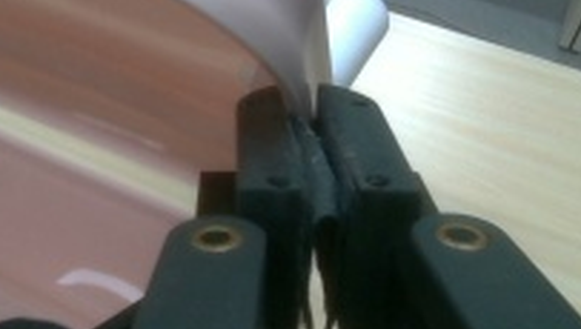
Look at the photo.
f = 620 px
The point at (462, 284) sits 6.5 centimeters from the camera.
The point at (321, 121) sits 9.9 centimeters from the camera.
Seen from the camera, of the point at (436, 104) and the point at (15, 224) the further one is the point at (436, 104).
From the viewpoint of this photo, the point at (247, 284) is 6.3 centimeters away.
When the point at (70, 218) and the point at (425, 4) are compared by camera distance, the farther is the point at (425, 4).
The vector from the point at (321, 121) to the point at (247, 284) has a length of 4.1 centimeters.
